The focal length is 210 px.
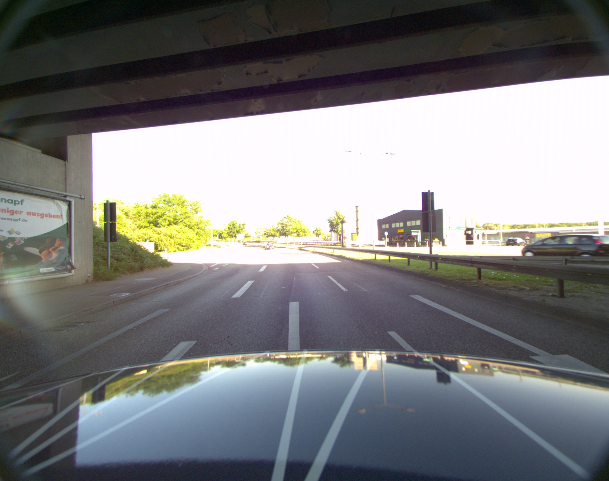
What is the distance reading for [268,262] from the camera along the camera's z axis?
63.5ft

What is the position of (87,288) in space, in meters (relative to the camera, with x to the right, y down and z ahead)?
(-8.04, 1.67, 7.86)

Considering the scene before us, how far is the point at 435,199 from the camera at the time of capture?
31.6 ft

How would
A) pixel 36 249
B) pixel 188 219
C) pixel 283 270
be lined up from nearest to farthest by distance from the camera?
pixel 36 249
pixel 283 270
pixel 188 219

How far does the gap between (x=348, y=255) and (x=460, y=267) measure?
537 inches

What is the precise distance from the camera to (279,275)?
11.0 m

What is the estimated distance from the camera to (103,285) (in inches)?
334

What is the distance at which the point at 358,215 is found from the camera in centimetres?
2409

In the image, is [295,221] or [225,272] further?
[295,221]

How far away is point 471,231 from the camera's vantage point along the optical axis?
43.3 meters

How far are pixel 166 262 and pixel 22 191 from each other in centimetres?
899

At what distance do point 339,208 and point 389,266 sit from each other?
44.4 m

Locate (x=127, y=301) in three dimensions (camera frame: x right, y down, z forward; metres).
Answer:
(-5.35, 1.75, 6.43)

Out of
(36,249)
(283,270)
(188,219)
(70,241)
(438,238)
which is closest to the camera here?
(36,249)

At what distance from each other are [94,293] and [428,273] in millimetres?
12299

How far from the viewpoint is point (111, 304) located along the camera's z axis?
6022mm

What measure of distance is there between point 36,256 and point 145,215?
5945cm

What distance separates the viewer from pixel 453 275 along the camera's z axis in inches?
330

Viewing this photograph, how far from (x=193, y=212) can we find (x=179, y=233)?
48.4ft

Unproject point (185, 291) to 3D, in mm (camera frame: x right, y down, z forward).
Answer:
(-4652, 1875, 8253)

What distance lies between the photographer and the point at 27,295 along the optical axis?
6465 mm

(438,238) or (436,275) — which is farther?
(438,238)

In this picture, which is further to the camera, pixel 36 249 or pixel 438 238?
pixel 438 238
